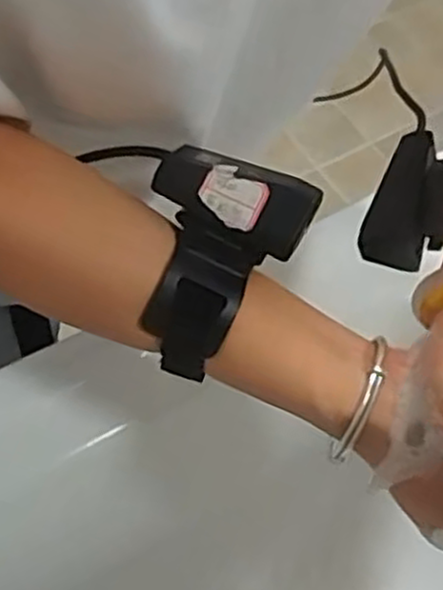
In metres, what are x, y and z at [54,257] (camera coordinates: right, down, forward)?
(-0.072, -0.016, 0.317)

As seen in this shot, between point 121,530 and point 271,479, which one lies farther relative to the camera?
point 271,479

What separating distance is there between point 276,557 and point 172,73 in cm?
39.9

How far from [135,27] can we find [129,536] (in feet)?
1.198

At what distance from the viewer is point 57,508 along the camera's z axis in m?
0.484

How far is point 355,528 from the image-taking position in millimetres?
591

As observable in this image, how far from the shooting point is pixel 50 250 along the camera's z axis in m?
0.316

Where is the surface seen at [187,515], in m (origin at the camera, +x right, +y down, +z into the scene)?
(-0.025, 0.156, 0.527)

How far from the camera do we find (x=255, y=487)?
55.2 centimetres

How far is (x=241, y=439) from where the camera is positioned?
54.5cm

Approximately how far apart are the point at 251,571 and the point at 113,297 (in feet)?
1.033

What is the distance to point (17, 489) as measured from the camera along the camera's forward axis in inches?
18.53

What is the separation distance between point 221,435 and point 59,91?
0.290m

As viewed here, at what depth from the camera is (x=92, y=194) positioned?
12.69 inches

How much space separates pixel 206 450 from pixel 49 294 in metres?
0.249

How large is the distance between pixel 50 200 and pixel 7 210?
0.019 metres

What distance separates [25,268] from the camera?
31.4cm

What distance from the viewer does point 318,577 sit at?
0.578 meters

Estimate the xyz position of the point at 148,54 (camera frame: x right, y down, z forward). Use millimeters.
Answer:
(-27, -86, 267)
